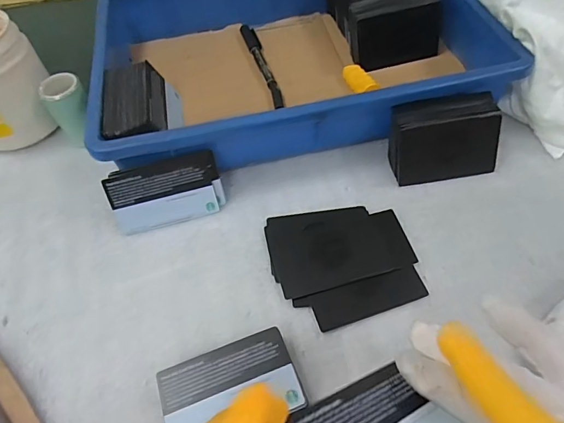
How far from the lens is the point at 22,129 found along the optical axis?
1.344ft

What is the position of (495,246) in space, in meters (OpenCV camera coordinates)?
(0.167, 0.027, 0.332)

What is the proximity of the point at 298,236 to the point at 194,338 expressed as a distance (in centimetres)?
11.3

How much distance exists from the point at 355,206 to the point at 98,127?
220mm

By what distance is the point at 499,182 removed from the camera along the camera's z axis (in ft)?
1.21

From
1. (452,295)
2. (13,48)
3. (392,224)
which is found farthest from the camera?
(13,48)

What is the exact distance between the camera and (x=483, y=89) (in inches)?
13.99

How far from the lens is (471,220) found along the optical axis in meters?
0.34

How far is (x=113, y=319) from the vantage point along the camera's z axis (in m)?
0.33

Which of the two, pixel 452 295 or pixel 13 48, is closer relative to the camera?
pixel 452 295

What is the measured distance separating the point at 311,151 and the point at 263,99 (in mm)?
77

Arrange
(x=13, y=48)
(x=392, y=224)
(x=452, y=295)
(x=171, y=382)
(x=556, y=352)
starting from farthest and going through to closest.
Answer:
(x=13, y=48), (x=392, y=224), (x=452, y=295), (x=171, y=382), (x=556, y=352)

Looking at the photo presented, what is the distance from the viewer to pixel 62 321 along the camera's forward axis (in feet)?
1.08

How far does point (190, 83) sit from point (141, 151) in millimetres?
139

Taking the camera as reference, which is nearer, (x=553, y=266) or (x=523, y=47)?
(x=553, y=266)

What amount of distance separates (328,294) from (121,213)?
0.619ft

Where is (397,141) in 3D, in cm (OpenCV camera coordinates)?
(9.7, -5.9, 35.7)

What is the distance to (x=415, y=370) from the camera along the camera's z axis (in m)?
0.20

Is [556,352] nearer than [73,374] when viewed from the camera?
Yes

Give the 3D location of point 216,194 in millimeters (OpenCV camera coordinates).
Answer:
(-57, -14, 367)

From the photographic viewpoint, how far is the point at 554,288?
1.036ft

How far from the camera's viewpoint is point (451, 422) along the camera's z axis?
0.640ft

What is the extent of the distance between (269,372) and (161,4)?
413 millimetres
